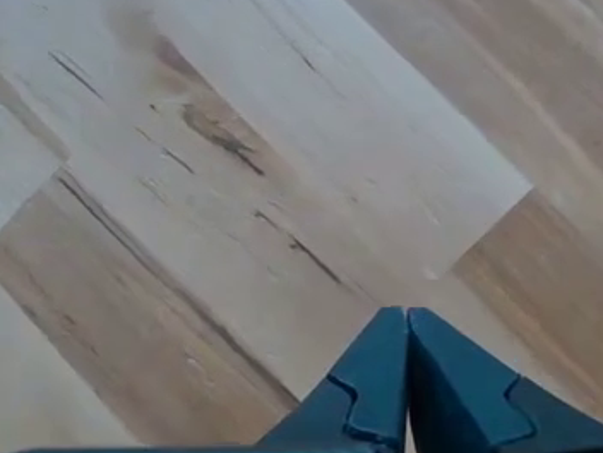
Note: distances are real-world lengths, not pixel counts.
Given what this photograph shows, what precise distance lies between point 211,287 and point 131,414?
4.3cm

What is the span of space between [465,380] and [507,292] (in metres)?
0.076

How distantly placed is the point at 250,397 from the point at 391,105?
0.292 feet

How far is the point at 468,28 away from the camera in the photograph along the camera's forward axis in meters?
0.147

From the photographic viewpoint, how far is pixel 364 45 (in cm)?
15.3

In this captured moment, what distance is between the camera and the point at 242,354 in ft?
0.513

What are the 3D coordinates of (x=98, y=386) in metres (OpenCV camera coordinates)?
(-0.058, 0.046, 0.165)

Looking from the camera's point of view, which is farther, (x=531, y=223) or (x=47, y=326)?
(x=47, y=326)

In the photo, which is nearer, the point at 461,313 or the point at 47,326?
the point at 461,313

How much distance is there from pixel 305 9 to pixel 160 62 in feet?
0.147

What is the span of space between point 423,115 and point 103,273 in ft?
0.333

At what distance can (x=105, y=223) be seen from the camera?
0.167m

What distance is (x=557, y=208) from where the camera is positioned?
140mm

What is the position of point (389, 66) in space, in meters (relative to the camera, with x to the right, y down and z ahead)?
(0.025, -0.044, 0.151)

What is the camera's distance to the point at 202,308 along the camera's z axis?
0.159 m

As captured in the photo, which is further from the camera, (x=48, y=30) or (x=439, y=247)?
(x=48, y=30)

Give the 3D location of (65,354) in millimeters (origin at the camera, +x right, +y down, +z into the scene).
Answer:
(-68, 37, 168)

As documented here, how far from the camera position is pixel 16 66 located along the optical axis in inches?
6.89

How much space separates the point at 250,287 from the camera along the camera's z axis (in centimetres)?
15.7

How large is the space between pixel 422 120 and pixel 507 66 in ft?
0.089

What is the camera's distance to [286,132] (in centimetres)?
15.7
